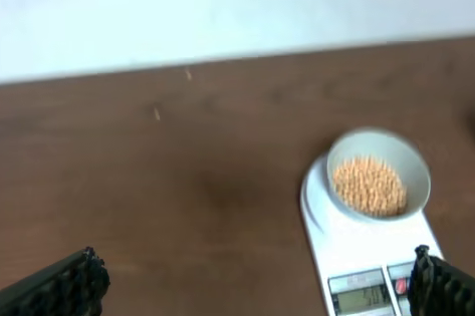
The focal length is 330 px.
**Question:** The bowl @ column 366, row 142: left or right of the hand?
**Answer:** Right for the bowl @ column 366, row 142.

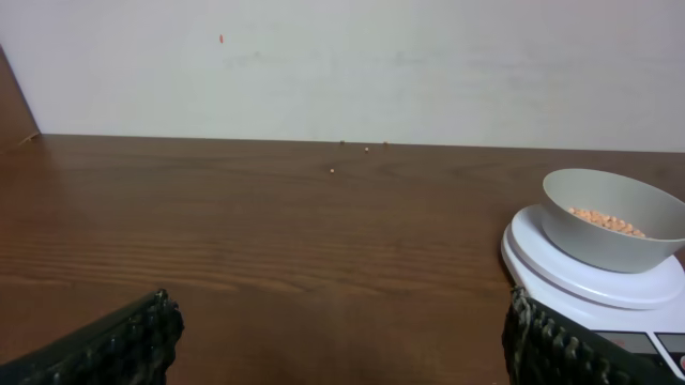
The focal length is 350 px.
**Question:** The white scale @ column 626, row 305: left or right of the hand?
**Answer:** Right for the white scale @ column 626, row 305.

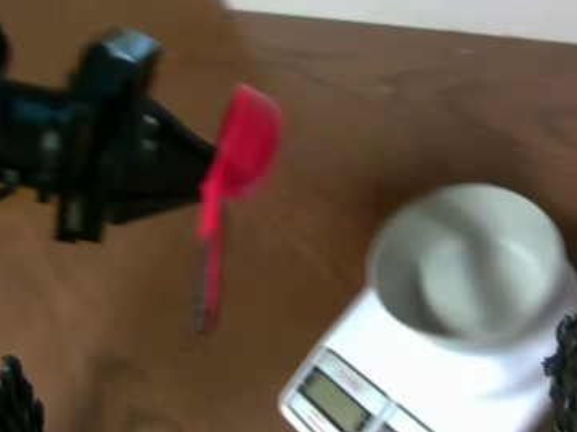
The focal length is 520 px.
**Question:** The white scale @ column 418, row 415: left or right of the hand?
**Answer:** Right for the white scale @ column 418, row 415.

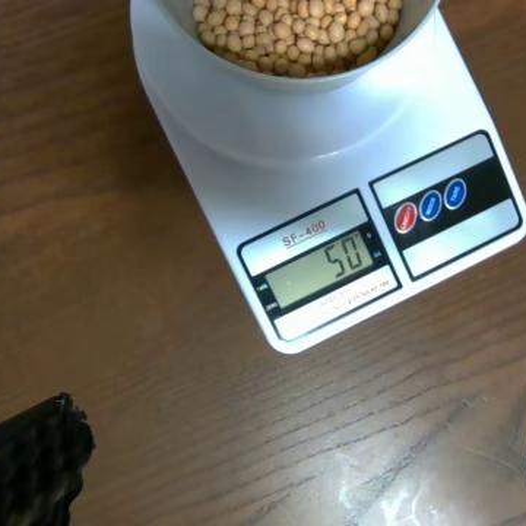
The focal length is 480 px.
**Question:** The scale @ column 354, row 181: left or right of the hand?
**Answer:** Right for the scale @ column 354, row 181.

